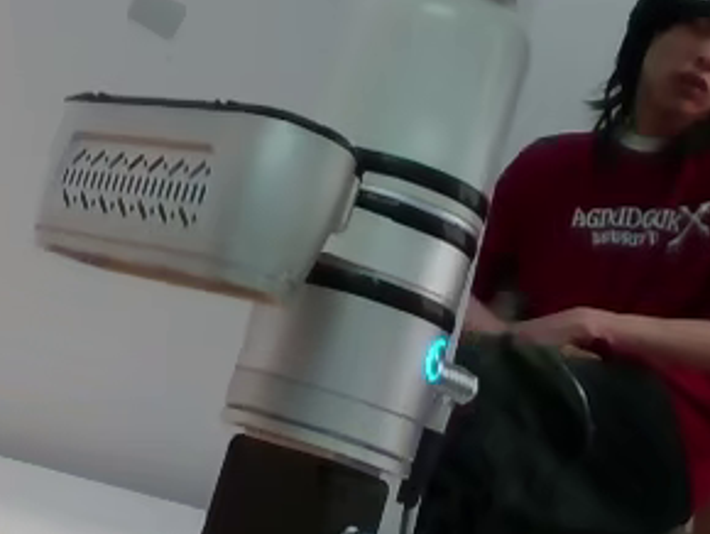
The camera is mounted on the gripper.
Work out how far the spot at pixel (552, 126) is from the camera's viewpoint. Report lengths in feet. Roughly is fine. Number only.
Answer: 8
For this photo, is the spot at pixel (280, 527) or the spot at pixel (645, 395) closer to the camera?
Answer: spot at pixel (280, 527)
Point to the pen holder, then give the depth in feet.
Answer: can't see any pen holder
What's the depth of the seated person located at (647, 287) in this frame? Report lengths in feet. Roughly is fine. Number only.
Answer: 7
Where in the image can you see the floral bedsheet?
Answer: not in frame
